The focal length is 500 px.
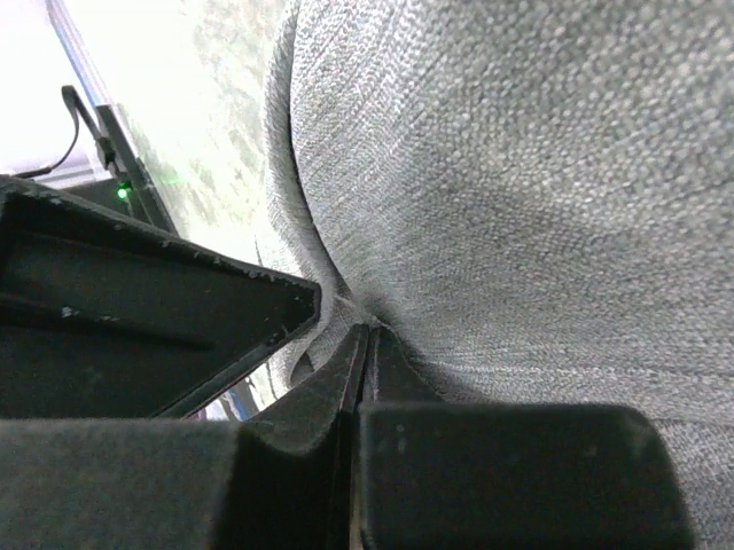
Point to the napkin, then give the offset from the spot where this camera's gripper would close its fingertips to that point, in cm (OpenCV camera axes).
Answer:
(586, 172), offset (2.7, -3.2, -8.5)

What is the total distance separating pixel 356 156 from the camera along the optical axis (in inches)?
4.09

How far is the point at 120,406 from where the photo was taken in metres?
0.113

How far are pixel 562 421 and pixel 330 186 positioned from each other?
3.72 inches

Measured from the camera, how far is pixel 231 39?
7.41 inches

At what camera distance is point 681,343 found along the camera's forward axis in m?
0.066

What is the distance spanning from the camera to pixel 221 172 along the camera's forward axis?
25.0 cm

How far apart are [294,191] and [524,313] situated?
0.249ft

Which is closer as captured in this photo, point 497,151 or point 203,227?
point 497,151

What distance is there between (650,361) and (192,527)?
0.219ft

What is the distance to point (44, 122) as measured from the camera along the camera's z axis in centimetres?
64.9

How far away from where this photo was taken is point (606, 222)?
6.5 centimetres

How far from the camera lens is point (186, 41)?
230 mm

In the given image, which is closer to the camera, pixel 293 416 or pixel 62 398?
pixel 293 416

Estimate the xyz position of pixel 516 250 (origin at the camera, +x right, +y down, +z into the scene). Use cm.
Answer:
(2.5, -0.4, 8.3)

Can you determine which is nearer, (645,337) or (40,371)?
(645,337)

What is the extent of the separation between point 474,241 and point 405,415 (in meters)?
0.062

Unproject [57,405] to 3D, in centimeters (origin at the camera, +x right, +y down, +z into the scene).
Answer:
(-6.5, 2.7, 10.7)
